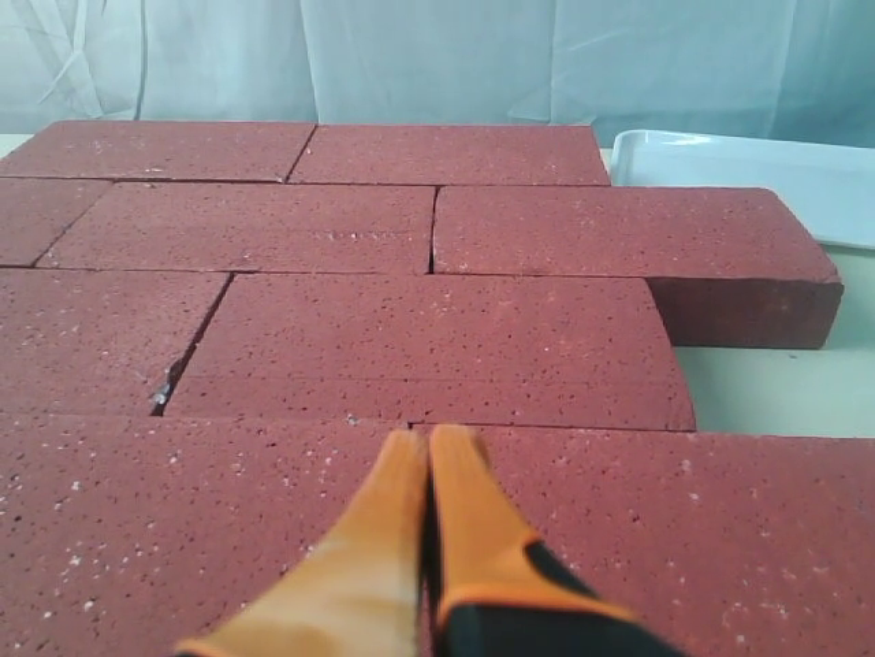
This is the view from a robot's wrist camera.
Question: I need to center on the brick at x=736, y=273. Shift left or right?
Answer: Right

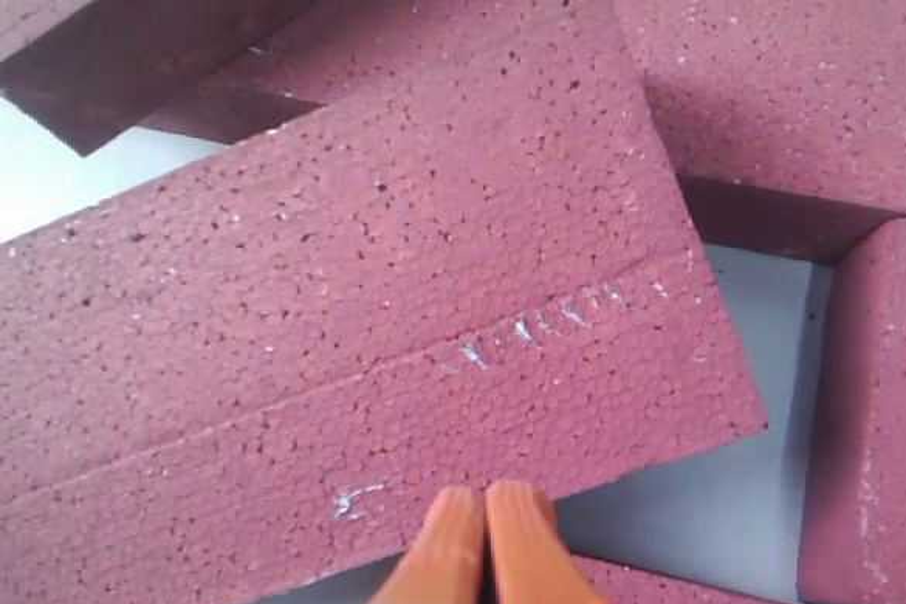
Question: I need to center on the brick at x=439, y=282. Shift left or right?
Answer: Left

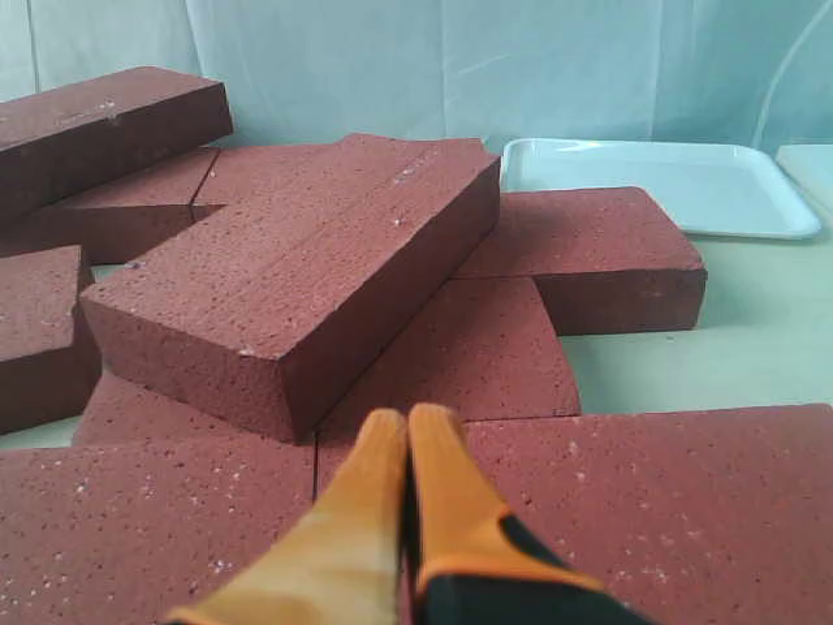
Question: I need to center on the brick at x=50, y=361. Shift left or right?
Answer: Left

